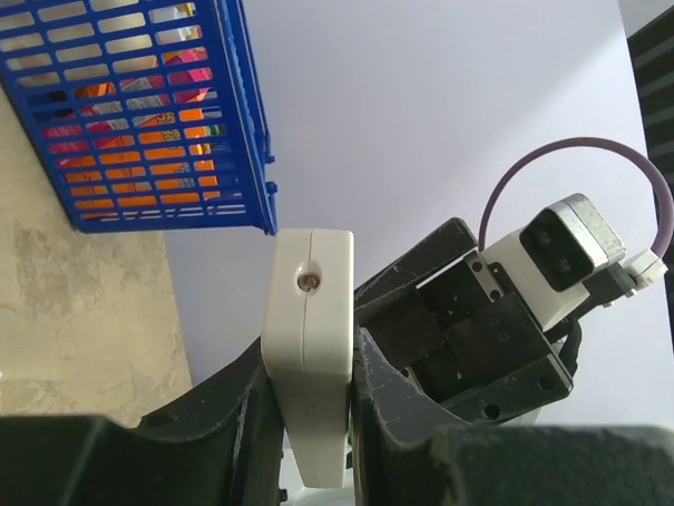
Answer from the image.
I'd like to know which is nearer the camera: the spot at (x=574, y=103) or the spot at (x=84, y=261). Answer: spot at (x=84, y=261)
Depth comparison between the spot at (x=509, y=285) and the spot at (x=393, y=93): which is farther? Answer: spot at (x=393, y=93)
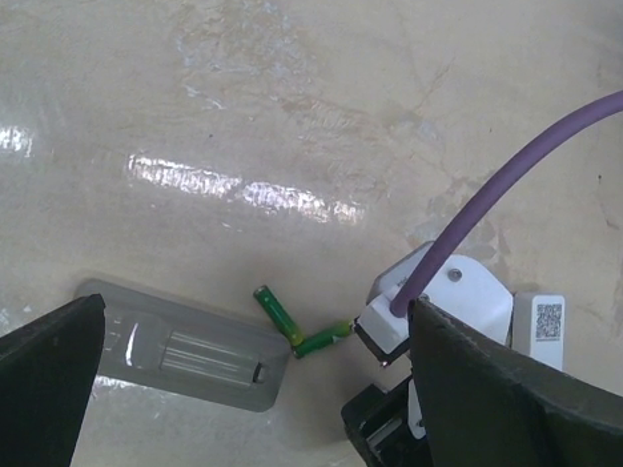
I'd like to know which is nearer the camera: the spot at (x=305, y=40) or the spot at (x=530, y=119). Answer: spot at (x=305, y=40)
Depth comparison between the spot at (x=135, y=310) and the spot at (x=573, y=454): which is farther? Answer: spot at (x=135, y=310)
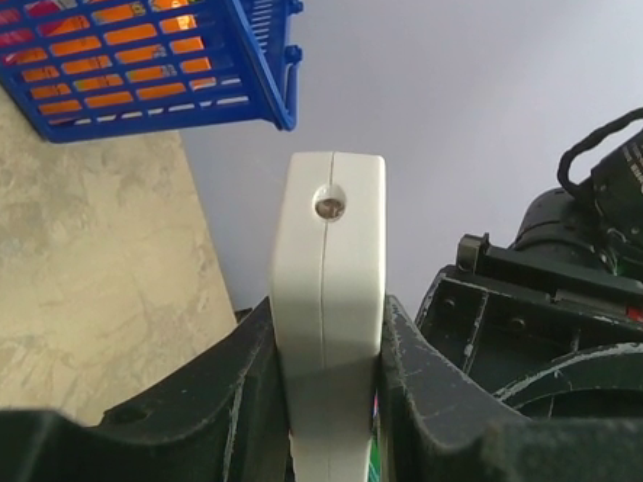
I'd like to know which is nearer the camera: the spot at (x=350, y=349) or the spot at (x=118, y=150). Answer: spot at (x=350, y=349)
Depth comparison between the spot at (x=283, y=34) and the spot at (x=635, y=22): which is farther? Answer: spot at (x=635, y=22)
